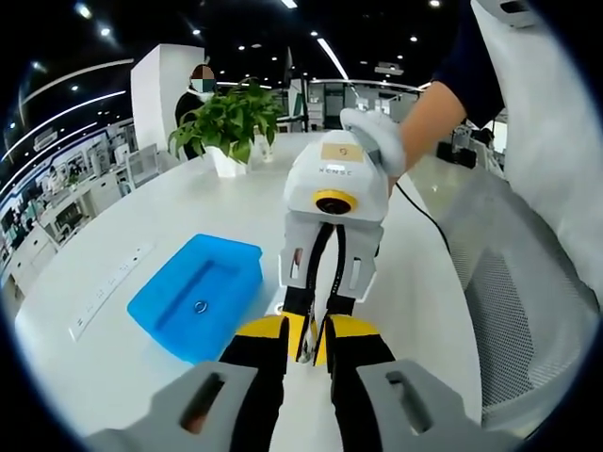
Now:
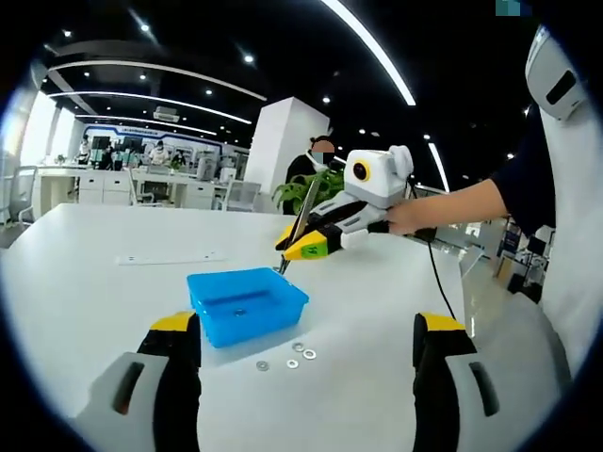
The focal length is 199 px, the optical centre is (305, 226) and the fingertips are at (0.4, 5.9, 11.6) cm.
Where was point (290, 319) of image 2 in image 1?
[255, 281]
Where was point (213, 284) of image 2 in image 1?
[156, 294]
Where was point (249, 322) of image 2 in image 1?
[218, 313]
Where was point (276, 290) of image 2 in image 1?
[221, 257]
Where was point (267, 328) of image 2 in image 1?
[239, 307]
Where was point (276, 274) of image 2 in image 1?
[209, 236]
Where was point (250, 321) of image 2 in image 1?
[218, 311]
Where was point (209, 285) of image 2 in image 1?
[153, 298]
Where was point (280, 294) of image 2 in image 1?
[228, 259]
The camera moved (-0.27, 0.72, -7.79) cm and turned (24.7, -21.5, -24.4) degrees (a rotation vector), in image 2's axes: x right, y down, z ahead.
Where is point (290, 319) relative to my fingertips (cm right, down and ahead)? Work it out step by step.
Match in image 1: (255, 281)
Lens distortion: too large to triangulate
Depth by eye ~ 29.0 cm
Right of the camera ~ -2.3 cm
Down from the camera ~ 14.8 cm
From the fingertips = (right, down, depth) - fingertips = (-2.3, 14.8, 29.0) - (0.4, 5.9, 11.6) = (-2.7, 8.9, 17.4) cm
Is that point where the fingertips would close? no
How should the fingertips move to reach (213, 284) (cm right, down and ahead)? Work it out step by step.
Match in image 1: (156, 294)
Lens distortion: too large to triangulate
Depth by eye ~ 30.0 cm
Right of the camera ~ -15.5 cm
Down from the camera ~ 9.9 cm
From the fingertips = (right, down, depth) - fingertips = (-15.5, 9.9, 30.0) - (0.4, 5.9, 11.6) = (-15.9, 4.0, 18.4) cm
Is that point where the fingertips would close? no
